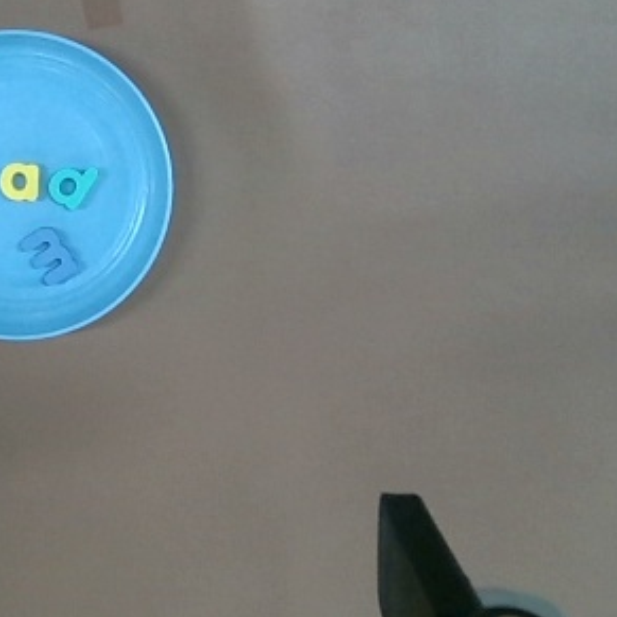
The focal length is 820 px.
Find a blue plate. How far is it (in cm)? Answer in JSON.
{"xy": [11, 251], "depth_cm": 54.5}
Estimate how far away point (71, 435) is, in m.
0.56
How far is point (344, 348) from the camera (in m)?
0.57
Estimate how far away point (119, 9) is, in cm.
54.0
